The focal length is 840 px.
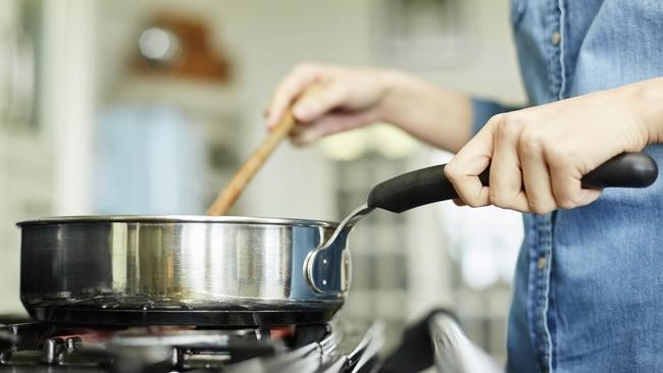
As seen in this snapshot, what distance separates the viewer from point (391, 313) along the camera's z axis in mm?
4562

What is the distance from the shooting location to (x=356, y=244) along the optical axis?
15.1ft

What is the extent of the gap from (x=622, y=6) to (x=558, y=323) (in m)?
0.25

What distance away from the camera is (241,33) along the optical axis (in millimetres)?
4664

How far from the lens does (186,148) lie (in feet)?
10.9

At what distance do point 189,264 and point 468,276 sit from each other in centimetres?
402

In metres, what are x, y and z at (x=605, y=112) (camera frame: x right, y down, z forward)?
(0.16, -0.04, 0.49)

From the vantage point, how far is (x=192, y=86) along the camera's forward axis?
3.88 meters

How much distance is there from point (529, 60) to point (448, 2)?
386cm

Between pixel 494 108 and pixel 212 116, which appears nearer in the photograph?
pixel 494 108

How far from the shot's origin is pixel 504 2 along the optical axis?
14.6 ft

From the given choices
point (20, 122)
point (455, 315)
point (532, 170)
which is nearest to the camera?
point (532, 170)

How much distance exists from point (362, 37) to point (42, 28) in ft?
8.43

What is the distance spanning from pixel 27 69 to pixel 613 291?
5.60ft

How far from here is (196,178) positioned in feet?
11.2

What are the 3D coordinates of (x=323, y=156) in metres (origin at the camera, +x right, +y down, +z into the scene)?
(-0.04, -0.16, 4.62)

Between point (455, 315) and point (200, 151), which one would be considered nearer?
point (455, 315)

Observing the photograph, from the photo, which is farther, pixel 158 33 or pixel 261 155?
pixel 158 33

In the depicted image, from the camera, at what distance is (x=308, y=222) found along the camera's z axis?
596 millimetres

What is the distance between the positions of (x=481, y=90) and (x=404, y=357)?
385 cm

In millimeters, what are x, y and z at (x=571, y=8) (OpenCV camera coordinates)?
(203, -150, 710)

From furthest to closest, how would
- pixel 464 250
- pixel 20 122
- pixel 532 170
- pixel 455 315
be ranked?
pixel 464 250, pixel 20 122, pixel 455 315, pixel 532 170

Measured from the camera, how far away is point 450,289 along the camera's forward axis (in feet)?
14.8
